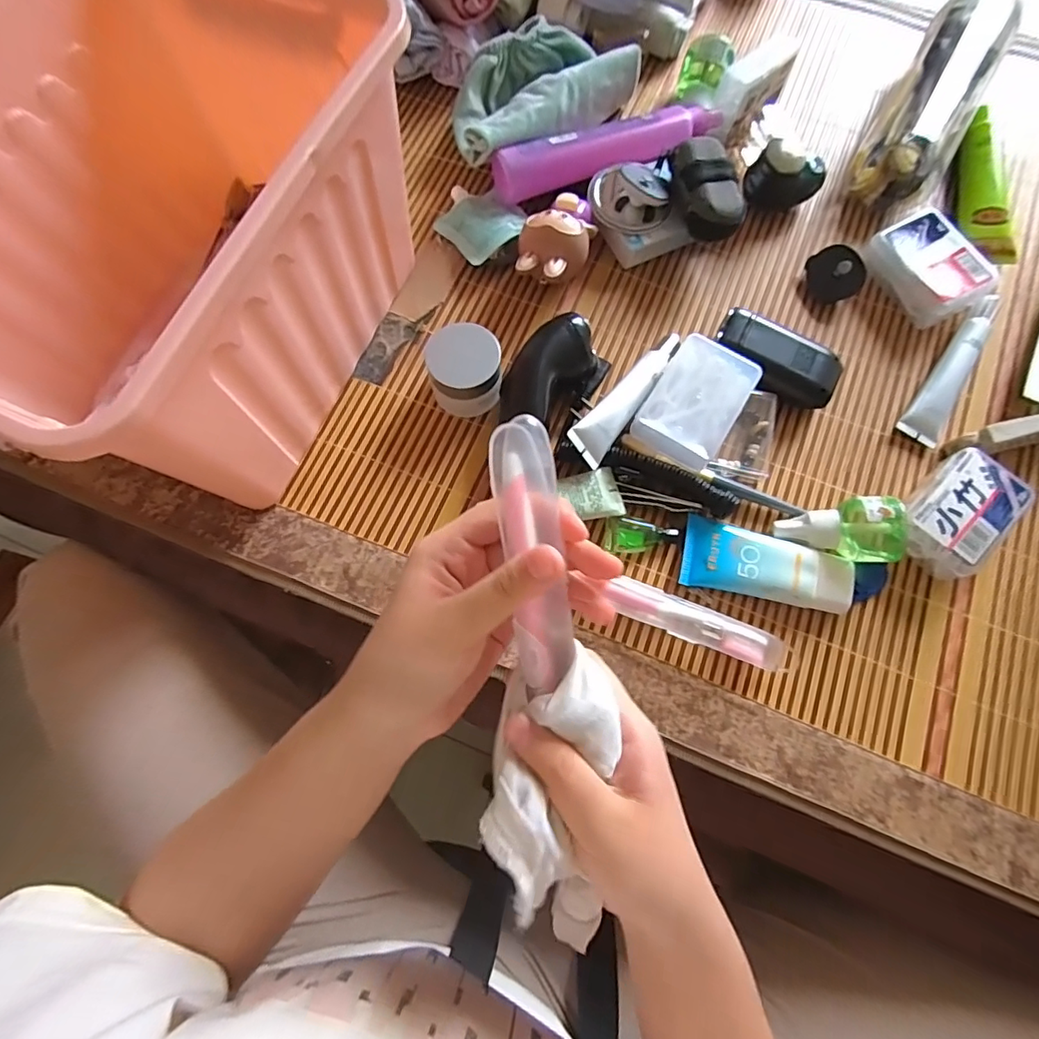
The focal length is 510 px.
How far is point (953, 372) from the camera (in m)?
0.394
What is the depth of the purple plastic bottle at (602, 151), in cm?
43.2
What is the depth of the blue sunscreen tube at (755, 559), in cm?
35.8
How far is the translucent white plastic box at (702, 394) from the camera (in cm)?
36.6
